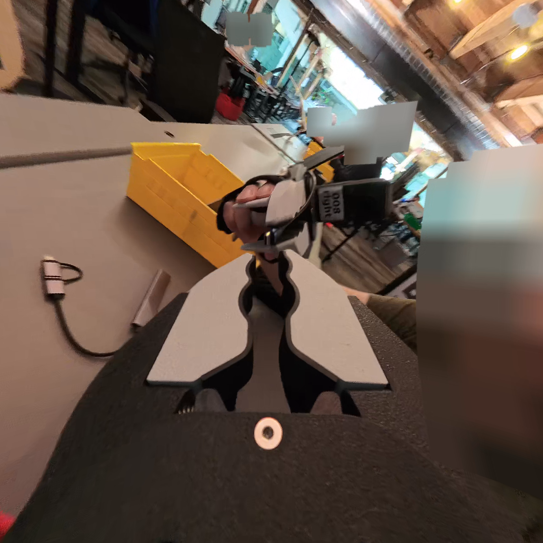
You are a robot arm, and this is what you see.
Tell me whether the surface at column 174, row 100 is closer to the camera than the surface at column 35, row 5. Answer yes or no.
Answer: Yes.
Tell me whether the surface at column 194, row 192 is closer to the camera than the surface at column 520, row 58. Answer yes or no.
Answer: Yes.
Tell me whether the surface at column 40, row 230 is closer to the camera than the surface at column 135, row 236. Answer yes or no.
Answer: Yes.
